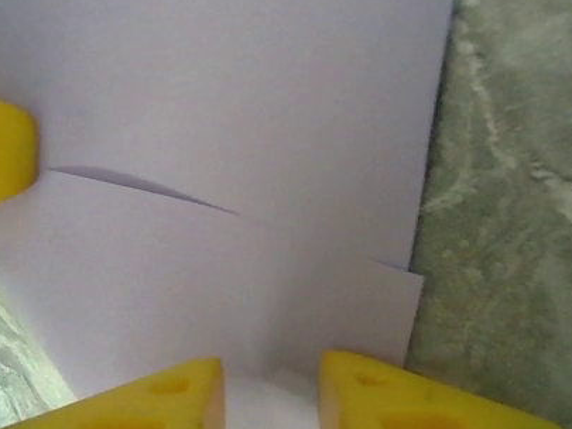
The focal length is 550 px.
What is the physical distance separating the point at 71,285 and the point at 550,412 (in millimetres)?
97

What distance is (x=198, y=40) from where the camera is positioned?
9.8cm

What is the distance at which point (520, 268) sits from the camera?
8.1 centimetres

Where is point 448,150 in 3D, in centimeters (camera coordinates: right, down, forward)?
(2.4, -1.0, 8.2)

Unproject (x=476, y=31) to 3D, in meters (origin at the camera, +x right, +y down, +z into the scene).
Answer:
(0.027, -0.026, 0.076)

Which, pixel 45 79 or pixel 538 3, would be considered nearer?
pixel 538 3

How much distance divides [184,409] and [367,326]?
35mm

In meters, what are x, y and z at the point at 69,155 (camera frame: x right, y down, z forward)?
(-0.047, -0.013, 0.117)

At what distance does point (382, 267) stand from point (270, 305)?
2.3 centimetres

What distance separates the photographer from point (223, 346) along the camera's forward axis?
108 mm

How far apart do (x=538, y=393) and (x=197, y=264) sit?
0.200ft

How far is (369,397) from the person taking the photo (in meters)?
0.077

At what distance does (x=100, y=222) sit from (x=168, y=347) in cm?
3.0

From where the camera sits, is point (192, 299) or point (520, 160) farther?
point (192, 299)

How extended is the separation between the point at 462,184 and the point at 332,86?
25mm

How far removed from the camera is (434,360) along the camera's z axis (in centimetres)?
9.0

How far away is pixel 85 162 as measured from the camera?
0.377 feet

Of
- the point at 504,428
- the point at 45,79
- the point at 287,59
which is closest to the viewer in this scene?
the point at 504,428

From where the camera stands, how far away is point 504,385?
0.086 meters

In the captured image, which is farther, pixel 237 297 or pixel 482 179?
pixel 237 297

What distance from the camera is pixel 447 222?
84 millimetres

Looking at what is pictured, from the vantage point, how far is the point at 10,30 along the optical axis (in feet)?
0.393

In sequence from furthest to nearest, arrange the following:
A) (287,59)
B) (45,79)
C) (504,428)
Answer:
1. (45,79)
2. (287,59)
3. (504,428)
